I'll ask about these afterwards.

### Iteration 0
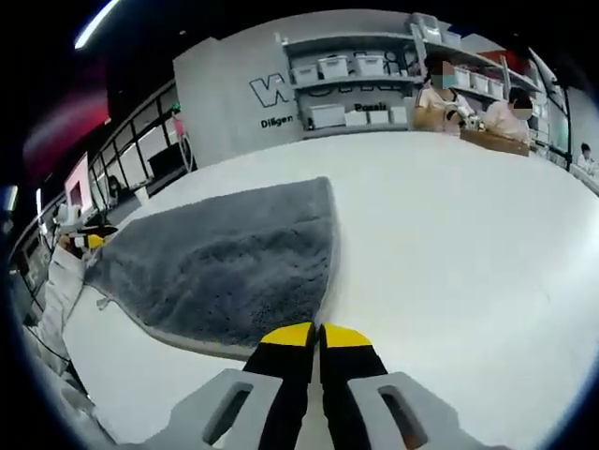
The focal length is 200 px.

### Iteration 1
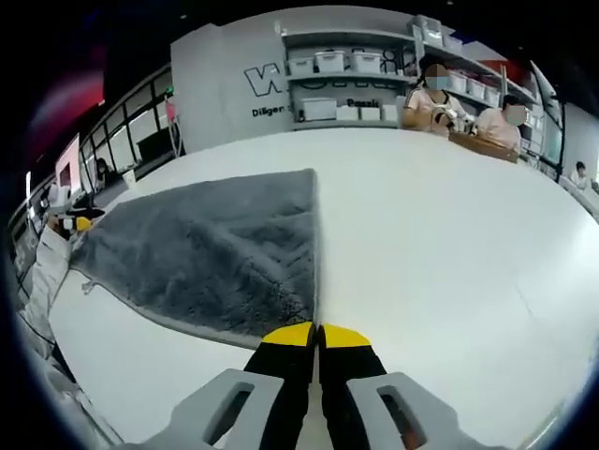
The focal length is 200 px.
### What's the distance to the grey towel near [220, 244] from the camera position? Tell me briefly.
It's about 0.194 m away.

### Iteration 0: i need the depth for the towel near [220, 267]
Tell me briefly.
Depth: 0.191 m.

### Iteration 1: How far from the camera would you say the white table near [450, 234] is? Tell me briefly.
0.182 m or so.

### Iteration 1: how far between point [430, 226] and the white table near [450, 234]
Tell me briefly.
Approximately 0.026 m.

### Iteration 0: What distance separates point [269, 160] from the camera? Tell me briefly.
I'd say 0.670 m.

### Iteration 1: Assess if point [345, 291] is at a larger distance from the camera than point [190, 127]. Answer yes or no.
No.

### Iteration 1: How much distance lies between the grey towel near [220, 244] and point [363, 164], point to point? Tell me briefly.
Straight line: 0.325 m.

